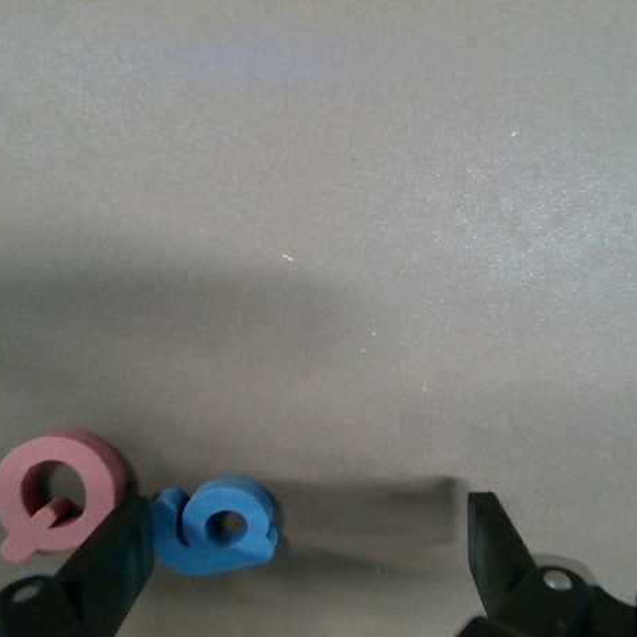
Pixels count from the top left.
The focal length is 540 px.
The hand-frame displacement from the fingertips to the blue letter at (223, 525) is 1 inch left, 0 inches down and 0 inches back.
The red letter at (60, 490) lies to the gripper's left.
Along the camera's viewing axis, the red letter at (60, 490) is 6 inches out.
